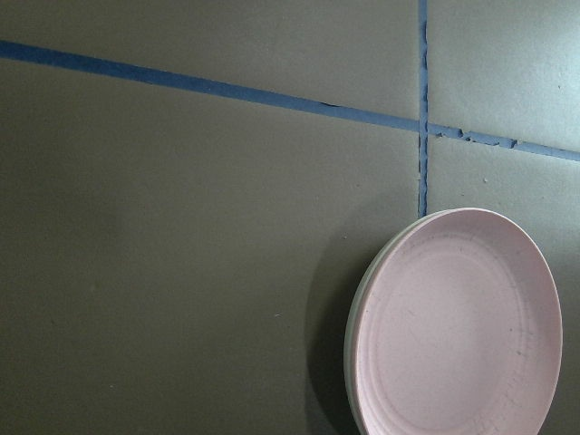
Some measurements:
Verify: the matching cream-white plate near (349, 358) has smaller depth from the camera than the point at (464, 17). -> yep
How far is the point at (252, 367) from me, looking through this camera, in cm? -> 30.0 centimeters
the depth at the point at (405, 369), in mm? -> 341 millimeters
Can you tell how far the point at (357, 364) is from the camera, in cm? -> 29.1 centimeters
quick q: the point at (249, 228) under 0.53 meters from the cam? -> yep
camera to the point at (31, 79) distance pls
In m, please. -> 0.246 meters
